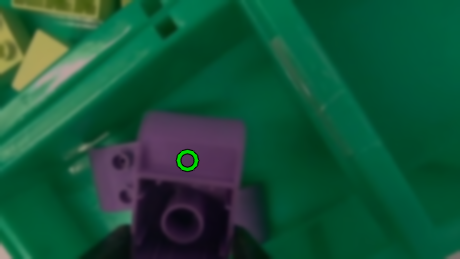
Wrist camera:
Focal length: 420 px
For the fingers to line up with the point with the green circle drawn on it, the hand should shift 3 millimetres right.
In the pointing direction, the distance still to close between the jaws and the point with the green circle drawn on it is 6 millimetres.
